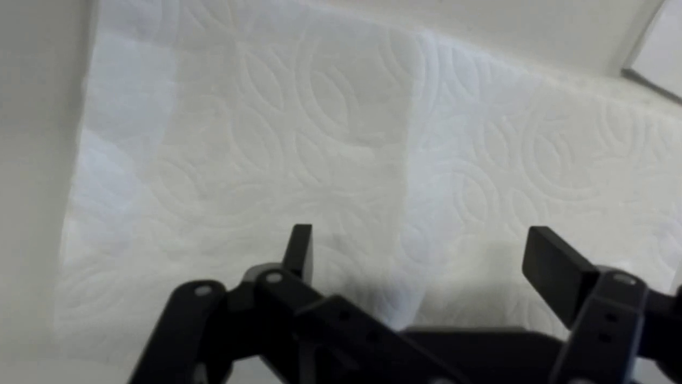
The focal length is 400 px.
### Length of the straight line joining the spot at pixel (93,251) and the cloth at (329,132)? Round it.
0.12 m.

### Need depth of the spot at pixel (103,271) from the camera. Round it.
0.18 m.

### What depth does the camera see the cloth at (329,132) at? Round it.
0.17 m.

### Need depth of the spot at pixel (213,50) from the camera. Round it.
0.16 m.

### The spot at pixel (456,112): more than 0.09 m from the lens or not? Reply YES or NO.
YES.

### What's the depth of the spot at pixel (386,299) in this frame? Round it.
0.19 m.

